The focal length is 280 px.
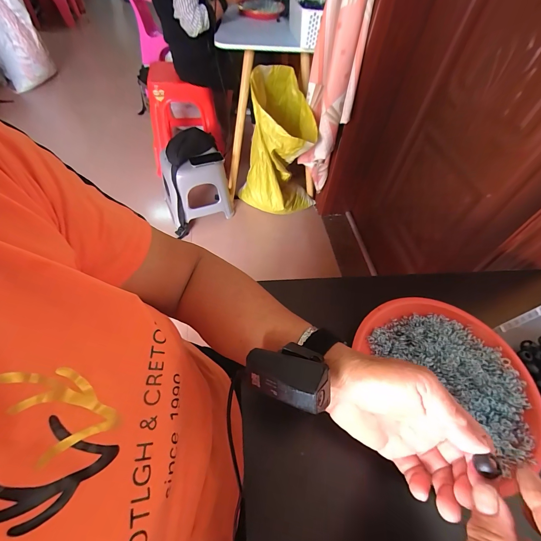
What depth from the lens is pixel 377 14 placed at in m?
0.850

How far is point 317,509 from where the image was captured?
0.306 meters

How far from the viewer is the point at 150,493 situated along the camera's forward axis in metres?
0.187

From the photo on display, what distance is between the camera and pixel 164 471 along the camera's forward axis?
0.200 meters

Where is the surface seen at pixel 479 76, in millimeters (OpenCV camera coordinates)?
(566, -527, 763)

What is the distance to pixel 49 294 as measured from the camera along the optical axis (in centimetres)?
17.5

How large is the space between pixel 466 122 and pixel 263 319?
980 mm

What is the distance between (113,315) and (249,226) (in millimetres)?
1387

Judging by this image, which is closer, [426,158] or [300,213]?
[426,158]

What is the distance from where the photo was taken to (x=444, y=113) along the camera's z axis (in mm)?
914

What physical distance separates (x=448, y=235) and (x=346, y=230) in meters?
0.663

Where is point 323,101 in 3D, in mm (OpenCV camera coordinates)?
(202, -644, 1074)

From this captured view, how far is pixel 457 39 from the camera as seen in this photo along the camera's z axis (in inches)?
29.55

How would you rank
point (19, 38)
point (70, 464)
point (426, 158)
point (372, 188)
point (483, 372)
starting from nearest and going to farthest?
point (70, 464) → point (483, 372) → point (426, 158) → point (372, 188) → point (19, 38)

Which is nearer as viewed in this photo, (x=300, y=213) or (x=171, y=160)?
(x=171, y=160)

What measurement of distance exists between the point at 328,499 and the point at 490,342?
0.260m

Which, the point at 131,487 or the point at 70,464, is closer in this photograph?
the point at 70,464

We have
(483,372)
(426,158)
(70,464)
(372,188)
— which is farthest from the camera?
(372,188)

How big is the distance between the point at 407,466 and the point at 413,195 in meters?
1.129

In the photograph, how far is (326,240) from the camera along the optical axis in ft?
4.895

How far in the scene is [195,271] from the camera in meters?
0.321

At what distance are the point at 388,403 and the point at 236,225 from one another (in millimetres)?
1408

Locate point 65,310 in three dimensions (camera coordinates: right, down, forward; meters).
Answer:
(-0.133, 0.026, 0.181)
